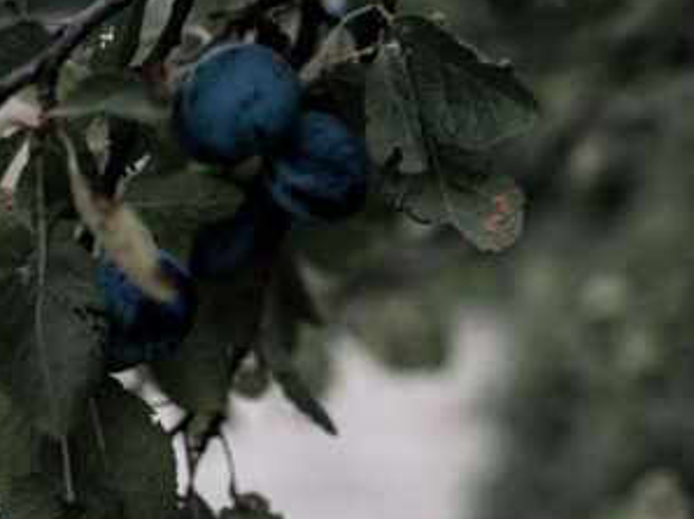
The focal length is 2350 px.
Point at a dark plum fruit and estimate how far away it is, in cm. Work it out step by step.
Pixel: (238, 103)
Edges: (185, 143), (287, 64)
Size in pixels = √((287 - 185)² + (143 - 64)²) = 129 px
Physical size ≈ 3.0 cm
Depth = focal length · physical size / size in pixels = 2350 · 3.0 / 129 = 54.7 cm
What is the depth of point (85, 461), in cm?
52.4
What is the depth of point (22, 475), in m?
0.53
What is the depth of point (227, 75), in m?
0.54
